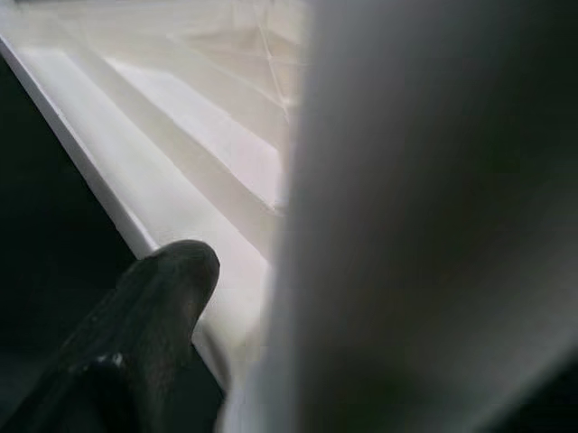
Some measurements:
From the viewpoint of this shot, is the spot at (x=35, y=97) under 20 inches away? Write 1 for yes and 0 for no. 1
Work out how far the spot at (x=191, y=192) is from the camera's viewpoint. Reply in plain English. Close to 6.8 inches.
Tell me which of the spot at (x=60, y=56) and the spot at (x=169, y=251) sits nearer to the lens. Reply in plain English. Going with the spot at (x=169, y=251).
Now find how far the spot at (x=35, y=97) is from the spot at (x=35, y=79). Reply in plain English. I get 1.0 inches.
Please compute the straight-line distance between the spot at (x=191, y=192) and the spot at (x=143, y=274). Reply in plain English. My estimate is 4.0 inches.
